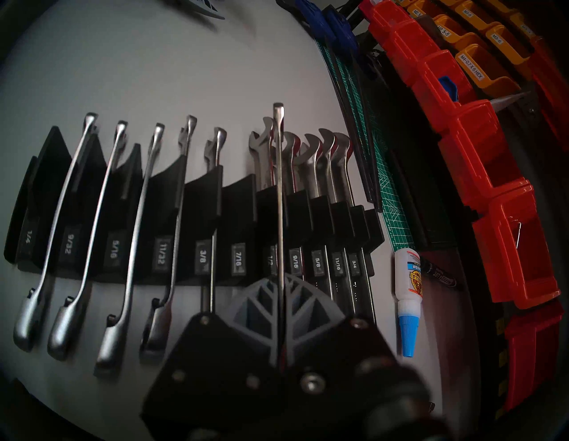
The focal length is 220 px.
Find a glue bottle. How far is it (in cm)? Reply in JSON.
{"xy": [407, 261], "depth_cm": 21.5}
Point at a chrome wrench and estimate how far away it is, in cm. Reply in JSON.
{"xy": [111, 349], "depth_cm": 7.8}
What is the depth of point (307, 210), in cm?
12.3
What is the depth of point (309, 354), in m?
0.061
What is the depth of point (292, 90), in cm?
25.0
